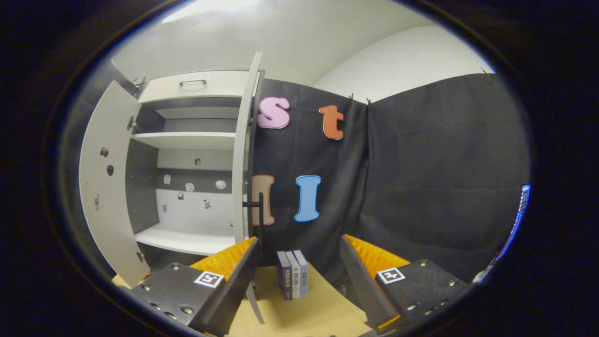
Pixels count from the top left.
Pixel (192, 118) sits 63 cm from the camera.
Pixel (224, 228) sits 67 cm from the camera.
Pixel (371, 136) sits 97 cm from the camera.
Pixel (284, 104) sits 87 cm from the camera.
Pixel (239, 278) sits 8 cm from the camera.
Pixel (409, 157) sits 70 cm from the camera.
